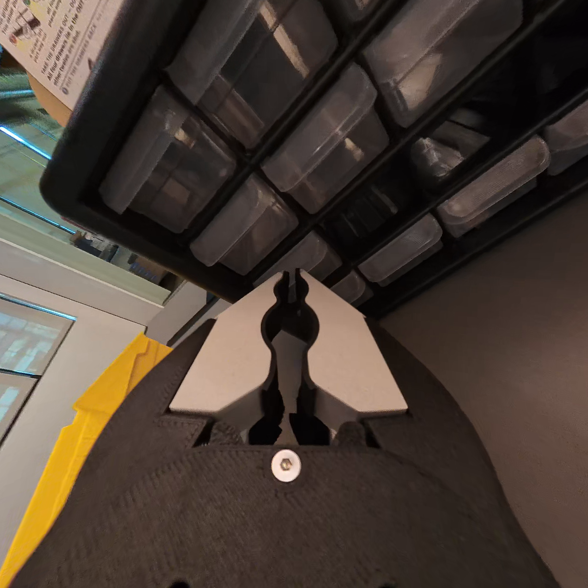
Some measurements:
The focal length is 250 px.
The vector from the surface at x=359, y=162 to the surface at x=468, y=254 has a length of 10.4 centimeters.
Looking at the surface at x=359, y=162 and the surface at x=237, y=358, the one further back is the surface at x=359, y=162.
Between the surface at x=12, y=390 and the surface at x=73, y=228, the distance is 236.8 centimeters.
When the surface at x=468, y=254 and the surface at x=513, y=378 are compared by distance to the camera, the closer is the surface at x=513, y=378.
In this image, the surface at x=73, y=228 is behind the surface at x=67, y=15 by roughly 321.6 centimeters.
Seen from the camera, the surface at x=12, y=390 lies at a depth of 204.5 centimeters.
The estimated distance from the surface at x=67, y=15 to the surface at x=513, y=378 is 51.1 centimeters.
